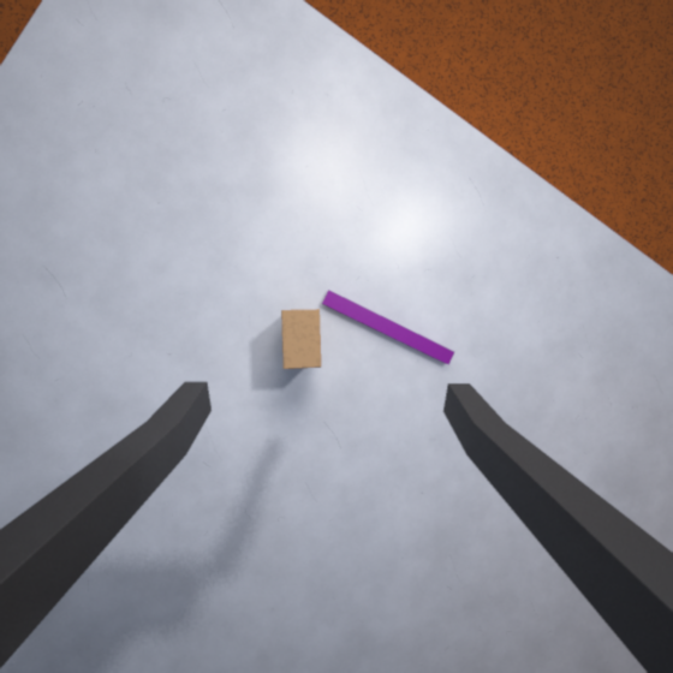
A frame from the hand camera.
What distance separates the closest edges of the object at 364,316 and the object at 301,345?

11 millimetres

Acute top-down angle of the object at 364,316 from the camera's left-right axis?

25 degrees

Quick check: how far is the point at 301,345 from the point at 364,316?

95 millimetres

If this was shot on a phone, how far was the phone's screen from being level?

8 degrees

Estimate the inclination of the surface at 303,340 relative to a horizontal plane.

0 degrees

